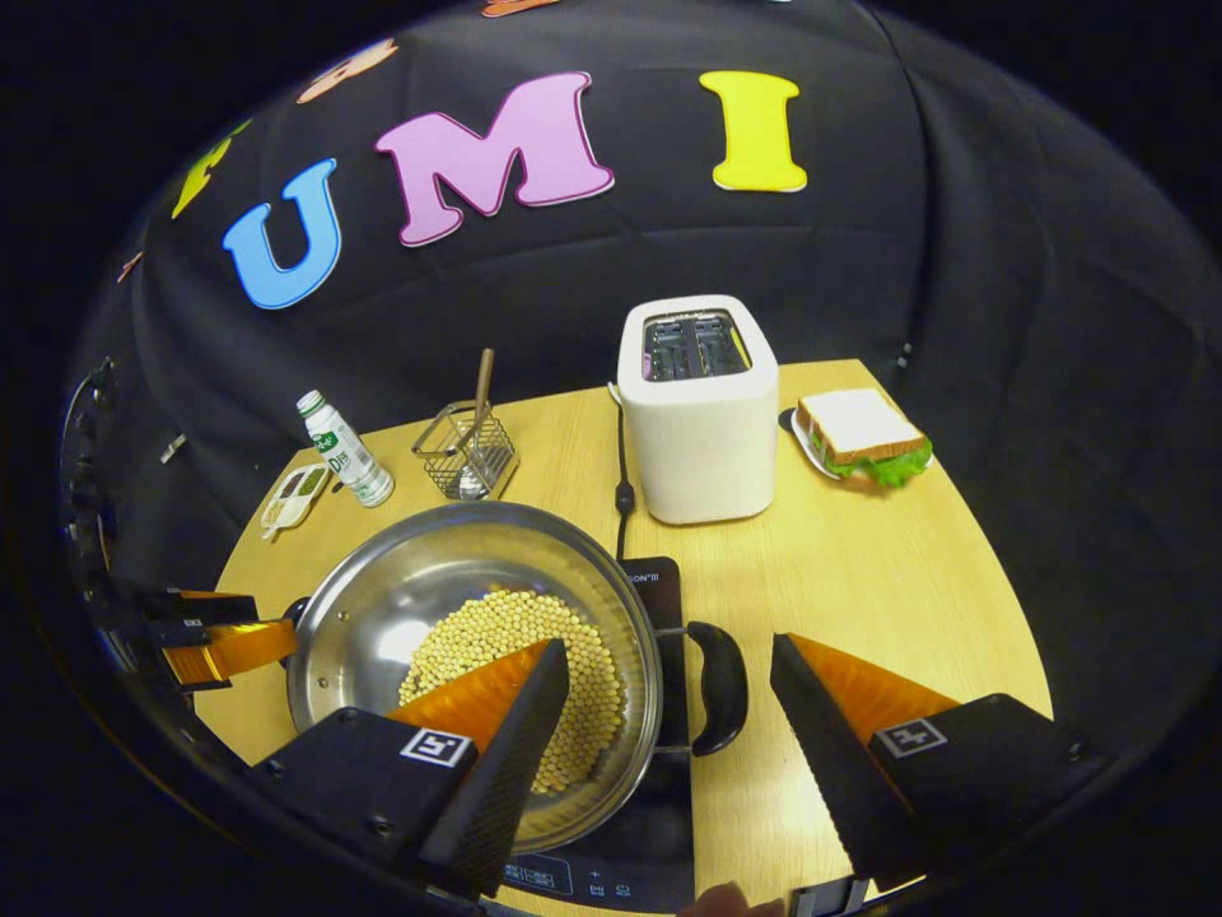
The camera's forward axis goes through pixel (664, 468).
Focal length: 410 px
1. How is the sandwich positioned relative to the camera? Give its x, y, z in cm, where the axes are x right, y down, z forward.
(19.1, -3.4, 36.1)
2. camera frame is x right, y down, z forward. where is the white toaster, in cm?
(2.2, -3.3, 29.7)
